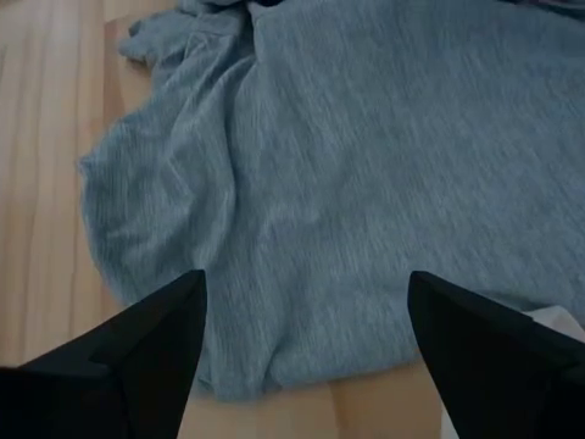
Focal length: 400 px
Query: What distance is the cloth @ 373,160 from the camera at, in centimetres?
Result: The cloth @ 373,160 sits about 24.8 centimetres away.
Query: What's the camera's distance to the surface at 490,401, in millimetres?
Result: The surface at 490,401 sits about 75 millimetres away.
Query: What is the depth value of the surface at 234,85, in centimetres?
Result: Estimated at 27.3 centimetres.
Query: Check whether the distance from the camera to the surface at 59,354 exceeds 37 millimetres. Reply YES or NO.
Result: YES
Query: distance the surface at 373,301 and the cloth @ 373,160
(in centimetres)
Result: Best guess: 8.7 centimetres.
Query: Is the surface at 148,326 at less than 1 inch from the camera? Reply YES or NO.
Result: NO
